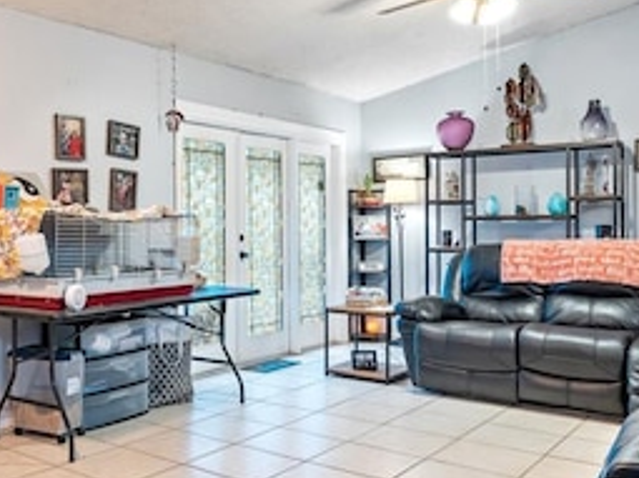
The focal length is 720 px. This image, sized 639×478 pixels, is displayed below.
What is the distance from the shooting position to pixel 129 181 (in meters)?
4.82

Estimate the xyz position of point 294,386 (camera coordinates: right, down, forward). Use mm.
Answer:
(-217, 1075, 5319)

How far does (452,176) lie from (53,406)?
4.43 m

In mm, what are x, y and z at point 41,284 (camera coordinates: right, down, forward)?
(-1467, 239, 3582)

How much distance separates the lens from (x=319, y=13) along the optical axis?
5.07 metres

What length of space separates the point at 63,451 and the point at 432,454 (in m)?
1.91

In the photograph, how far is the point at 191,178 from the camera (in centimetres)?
550

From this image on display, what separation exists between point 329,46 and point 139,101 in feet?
5.42

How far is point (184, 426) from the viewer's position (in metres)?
4.20

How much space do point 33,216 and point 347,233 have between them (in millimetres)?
4023

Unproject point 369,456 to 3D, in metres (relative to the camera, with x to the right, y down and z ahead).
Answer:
(0.22, 1.11, 3.80)

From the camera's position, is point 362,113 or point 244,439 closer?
point 244,439

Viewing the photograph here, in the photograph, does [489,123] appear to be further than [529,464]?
Yes

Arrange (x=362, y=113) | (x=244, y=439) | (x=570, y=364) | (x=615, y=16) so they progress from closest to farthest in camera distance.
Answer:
1. (x=244, y=439)
2. (x=570, y=364)
3. (x=615, y=16)
4. (x=362, y=113)

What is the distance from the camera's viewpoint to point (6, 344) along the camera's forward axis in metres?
3.98

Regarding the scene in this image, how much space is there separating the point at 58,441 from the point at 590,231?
15.0 feet

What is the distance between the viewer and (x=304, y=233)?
22.3ft

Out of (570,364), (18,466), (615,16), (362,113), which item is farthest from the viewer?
(362,113)

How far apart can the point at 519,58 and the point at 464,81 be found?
0.49 meters

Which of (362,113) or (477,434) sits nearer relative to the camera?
(477,434)

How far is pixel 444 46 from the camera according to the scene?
6.36 metres

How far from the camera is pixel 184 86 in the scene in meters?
5.31

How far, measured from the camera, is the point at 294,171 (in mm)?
6601
